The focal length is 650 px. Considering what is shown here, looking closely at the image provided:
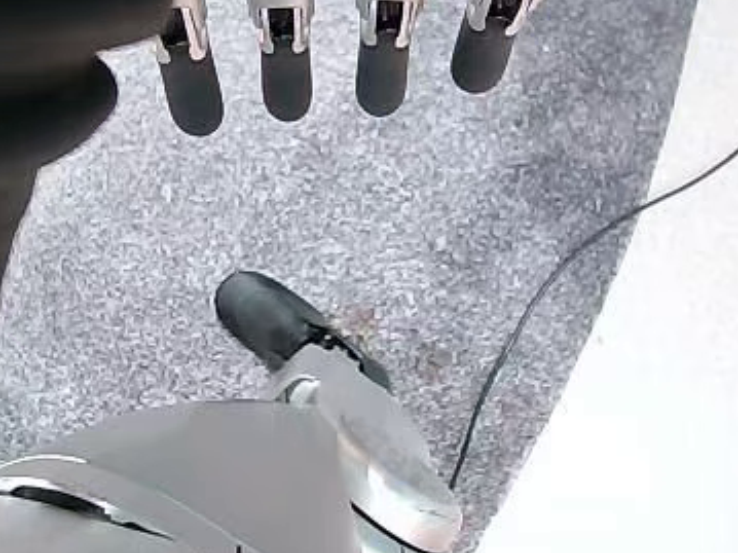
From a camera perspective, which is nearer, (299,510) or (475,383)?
(299,510)

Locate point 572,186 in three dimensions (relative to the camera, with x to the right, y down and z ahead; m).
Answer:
(0.217, -0.097, 0.713)

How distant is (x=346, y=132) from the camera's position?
68.4cm

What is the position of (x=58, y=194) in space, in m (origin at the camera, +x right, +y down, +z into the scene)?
(-0.310, -0.081, 0.629)

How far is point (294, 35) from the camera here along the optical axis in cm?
16.5

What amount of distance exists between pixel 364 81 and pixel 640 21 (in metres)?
0.686

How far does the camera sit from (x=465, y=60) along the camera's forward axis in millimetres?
182

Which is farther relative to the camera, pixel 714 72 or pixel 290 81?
pixel 714 72

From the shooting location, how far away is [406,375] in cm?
66.1

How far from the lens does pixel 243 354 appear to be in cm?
64.4

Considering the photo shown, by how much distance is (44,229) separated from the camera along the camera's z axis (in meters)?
0.623

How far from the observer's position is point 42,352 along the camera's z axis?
610mm

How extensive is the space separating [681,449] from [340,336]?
14.54 inches

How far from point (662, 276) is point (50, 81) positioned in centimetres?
74.3

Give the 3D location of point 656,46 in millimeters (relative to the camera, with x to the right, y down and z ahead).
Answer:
(323, -259, 751)

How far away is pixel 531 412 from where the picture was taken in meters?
0.676

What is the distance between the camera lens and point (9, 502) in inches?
5.13

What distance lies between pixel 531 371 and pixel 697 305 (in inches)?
7.78

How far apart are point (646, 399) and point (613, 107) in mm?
314

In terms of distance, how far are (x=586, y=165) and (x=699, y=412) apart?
0.279 metres
